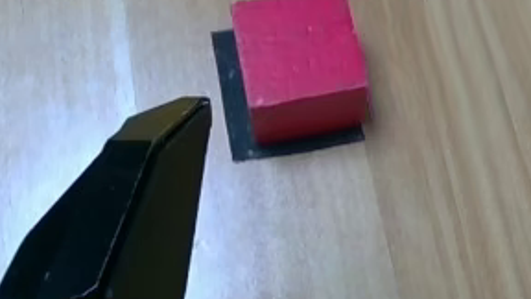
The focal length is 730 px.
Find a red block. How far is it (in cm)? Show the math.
Location: (301, 58)
Edges: (243, 74), (361, 52)
Size in pixels = √((361 − 243)² + (74 − 52)²) = 120 px
Actual size ≈ 4.0 cm
Depth = focal length × actual size ÷ size in pixels = 730 × 4.0 ÷ 120 = 24.3 cm
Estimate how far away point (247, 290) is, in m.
0.25
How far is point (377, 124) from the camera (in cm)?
28.0
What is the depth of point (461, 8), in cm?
30.1
